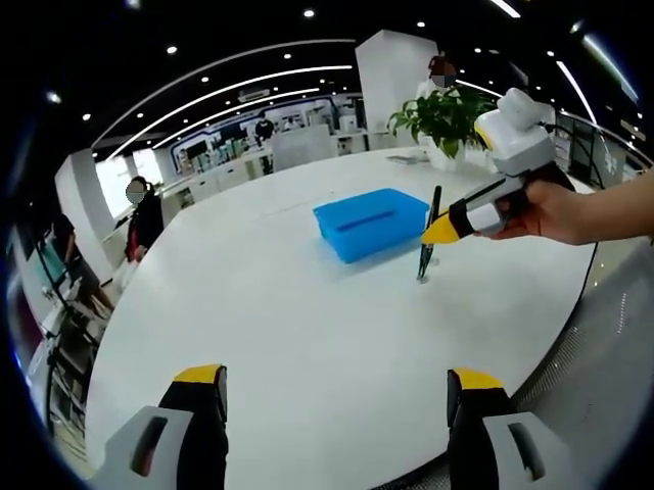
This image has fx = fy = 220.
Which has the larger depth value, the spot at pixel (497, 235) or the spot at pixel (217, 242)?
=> the spot at pixel (217, 242)
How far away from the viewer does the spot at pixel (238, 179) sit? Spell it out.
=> two hundred twenty-four centimetres
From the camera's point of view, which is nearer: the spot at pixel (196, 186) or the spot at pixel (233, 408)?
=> the spot at pixel (233, 408)
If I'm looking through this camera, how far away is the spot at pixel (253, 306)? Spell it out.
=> twenty-eight centimetres
